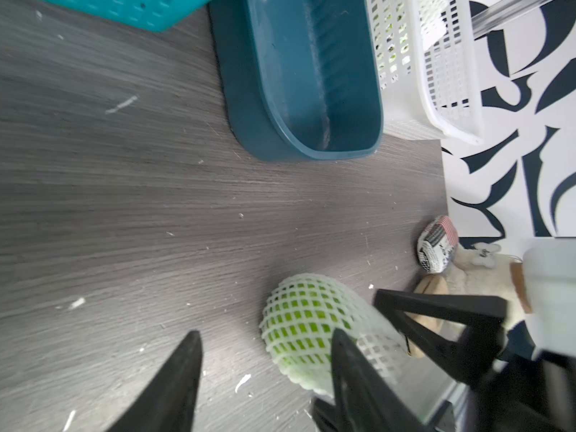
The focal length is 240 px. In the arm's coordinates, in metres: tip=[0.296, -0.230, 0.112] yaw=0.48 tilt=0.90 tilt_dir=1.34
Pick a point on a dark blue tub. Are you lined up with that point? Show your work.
Dark blue tub: pixel (295, 48)
Going straight down, the gripper lands at: (174, 304)
Gap right in the picture ~ 0.114 m
Gap up in the picture ~ 0.243 m
Picture right, in the arm's axes = (cos(yaw), sin(yaw)) = (cos(0.48), sin(0.48)) = (0.887, 0.462)
Picture up, in the arm's axes = (-sin(yaw), cos(yaw)) = (-0.462, 0.887)
Move = gap right * picture right + gap up * picture up = 0.114 * (0.887, 0.462) + 0.243 * (-0.462, 0.887) = (-0.011, 0.268) m
Target = tip + move = (0.296, -0.230) + (-0.011, 0.268) = (0.285, 0.038) m
Distance to move = sqrt((-0.011)**2 + 0.268**2) = 0.268 m
Lined up (within 0.02 m)? 0.268 >= 0.02, so no
